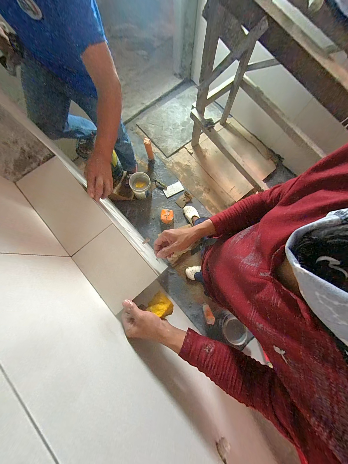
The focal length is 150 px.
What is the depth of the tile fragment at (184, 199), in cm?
138.8
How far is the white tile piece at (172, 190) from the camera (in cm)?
146.6
